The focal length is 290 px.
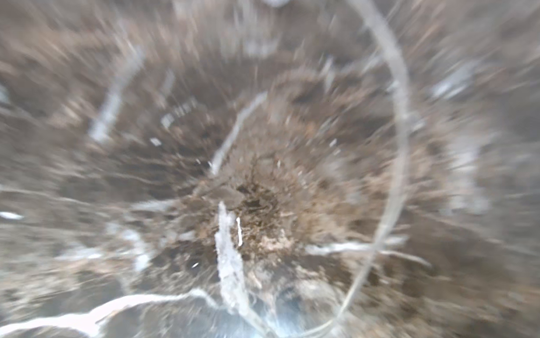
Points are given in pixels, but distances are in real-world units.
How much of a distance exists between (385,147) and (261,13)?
7.9 cm

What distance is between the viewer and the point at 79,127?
13.3 centimetres

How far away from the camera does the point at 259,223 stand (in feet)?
0.445

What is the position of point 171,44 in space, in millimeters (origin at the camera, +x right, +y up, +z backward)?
(-43, 50, -134)

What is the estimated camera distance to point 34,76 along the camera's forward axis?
132 millimetres

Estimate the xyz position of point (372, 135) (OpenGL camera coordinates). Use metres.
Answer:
(0.047, 0.014, -0.137)

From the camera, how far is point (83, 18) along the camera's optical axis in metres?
0.133

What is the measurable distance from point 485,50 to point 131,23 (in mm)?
158

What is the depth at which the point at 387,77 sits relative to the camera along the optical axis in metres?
0.137

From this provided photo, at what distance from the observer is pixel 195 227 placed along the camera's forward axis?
13.5cm

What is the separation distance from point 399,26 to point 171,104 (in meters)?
0.107

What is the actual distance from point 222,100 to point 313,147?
0.149ft

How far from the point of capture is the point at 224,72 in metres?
0.135

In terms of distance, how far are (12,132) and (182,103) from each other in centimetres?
7.5

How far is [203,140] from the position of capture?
0.135m

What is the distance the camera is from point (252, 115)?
13.5 centimetres

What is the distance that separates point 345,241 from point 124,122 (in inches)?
4.44

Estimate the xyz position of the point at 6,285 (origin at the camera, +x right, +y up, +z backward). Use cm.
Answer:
(-12.1, -5.0, -13.2)
